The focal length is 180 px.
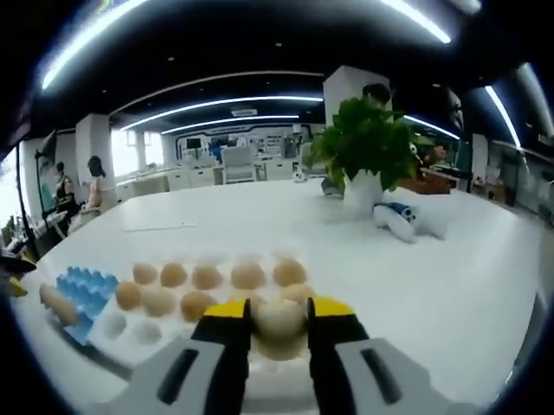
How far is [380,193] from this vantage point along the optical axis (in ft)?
1.61

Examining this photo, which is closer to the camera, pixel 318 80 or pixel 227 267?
pixel 227 267

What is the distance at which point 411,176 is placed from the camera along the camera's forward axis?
0.41m

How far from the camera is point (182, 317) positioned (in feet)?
0.48

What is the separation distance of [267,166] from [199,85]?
2.73 m

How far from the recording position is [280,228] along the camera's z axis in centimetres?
42.5

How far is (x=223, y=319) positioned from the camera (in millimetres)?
76

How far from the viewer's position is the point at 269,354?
0.09 m

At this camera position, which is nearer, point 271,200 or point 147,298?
point 147,298

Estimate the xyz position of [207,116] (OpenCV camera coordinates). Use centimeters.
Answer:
(-249.5, -338.3, 529.1)

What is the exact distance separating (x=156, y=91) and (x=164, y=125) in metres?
2.86

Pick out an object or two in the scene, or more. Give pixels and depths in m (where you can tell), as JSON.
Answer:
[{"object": "potted plant", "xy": [368, 147], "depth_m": 0.395}, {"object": "pale egg", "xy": [279, 322], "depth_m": 0.090}, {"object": "blue tray", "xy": [86, 290]}, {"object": "white tray", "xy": [130, 341]}]

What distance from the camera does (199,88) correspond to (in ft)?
10.40

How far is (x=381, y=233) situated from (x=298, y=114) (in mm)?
6616

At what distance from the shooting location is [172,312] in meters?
0.15

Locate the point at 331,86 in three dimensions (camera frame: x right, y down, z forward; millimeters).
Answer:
(1030, -2534, 2872)

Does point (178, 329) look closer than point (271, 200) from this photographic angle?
Yes

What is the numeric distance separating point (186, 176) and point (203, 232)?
7.925 ft
